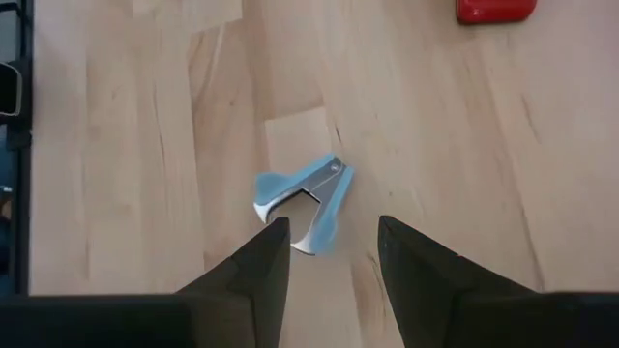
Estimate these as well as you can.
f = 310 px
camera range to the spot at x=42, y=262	232mm
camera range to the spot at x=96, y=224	225mm
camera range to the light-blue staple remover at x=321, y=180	172mm
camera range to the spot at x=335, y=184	170mm
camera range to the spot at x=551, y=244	153mm
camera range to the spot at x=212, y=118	213mm
